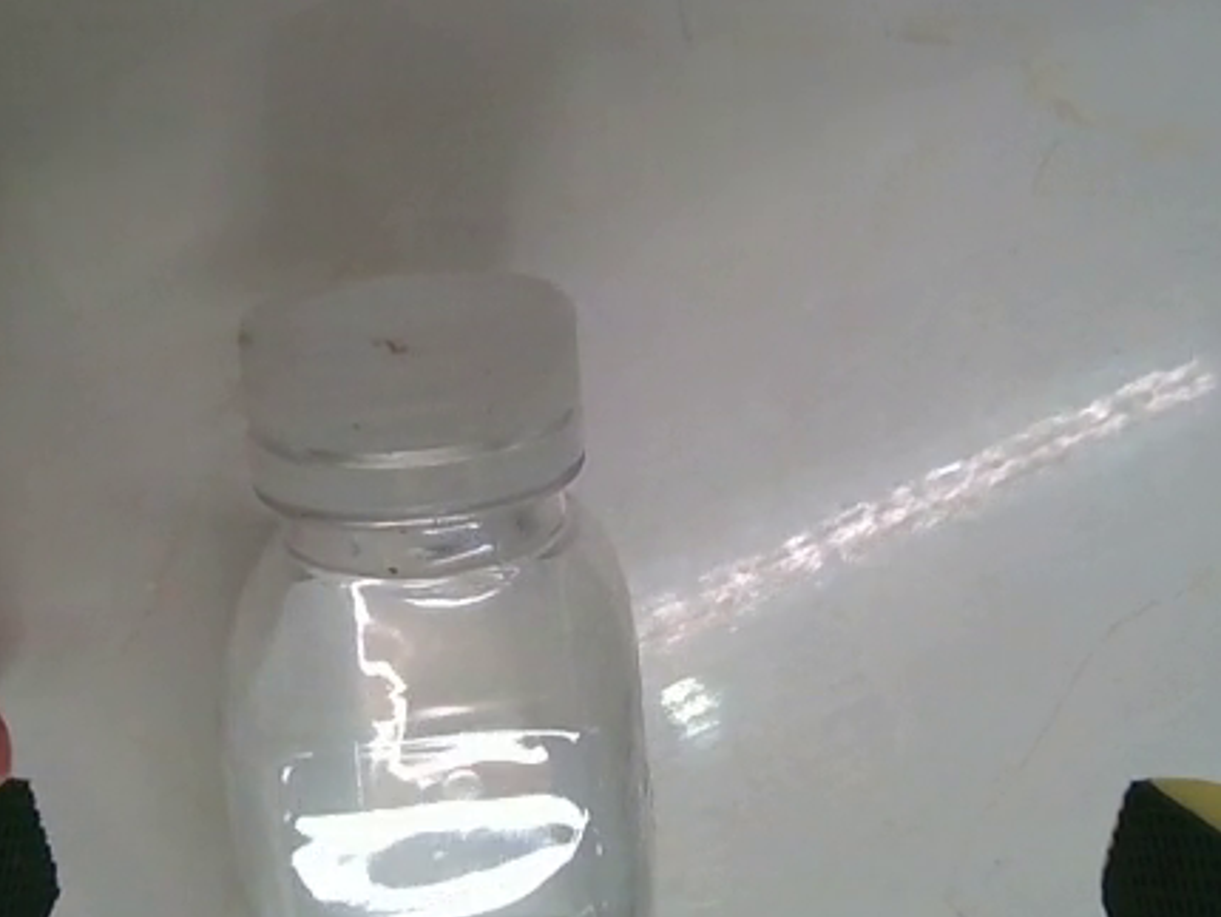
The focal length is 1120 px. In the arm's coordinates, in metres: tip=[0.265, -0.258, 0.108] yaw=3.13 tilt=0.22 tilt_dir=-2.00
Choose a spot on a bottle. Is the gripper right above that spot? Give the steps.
Bottle: at (441, 804)
Spot straight below the gripper: (518, 502)
Error right in the picture: about -0.013 m
Error up in the picture: about -0.053 m
Picture right, in the arm's axes = (cos(yaw), sin(yaw)) = (cos(3.13), sin(3.13)) = (-1.000, 0.012)
Picture up, in the arm's axes = (-sin(yaw), cos(yaw)) = (-0.012, -1.000)
Move = error right * picture right + error up * picture up = -0.013 * (-1.000, 0.012) + (-0.053) * (-0.012, -1.000) = (0.014, 0.053) m
Goal = tip + move = (0.265, -0.258) + (0.014, 0.053) = (0.279, -0.205) m
Length of the move = sqrt(0.014^2 + 0.053^2) = 0.055 m
Lined up (within 0.02 m)? 0.055 >= 0.02, so no
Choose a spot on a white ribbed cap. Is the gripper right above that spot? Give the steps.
White ribbed cap: at (410, 396)
Spot straight below the gripper: (518, 502)
Error right in the picture: about -0.012 m
Error up in the picture: about 0.031 m
Picture right, in the arm's axes = (cos(yaw), sin(yaw)) = (cos(3.13), sin(3.13)) = (-1.000, 0.012)
Picture up, in the arm's axes = (-sin(yaw), cos(yaw)) = (-0.012, -1.000)
Move = error right * picture right + error up * picture up = -0.012 * (-1.000, 0.012) + 0.031 * (-0.012, -1.000) = (0.012, -0.031) m
Goal = tip + move = (0.265, -0.258) + (0.012, -0.031) = (0.277, -0.289) m
Length of the move = sqrt(0.012^2 + (-0.031)^2) = 0.033 m
Lined up (within 0.02 m)? 0.033 >= 0.02, so no
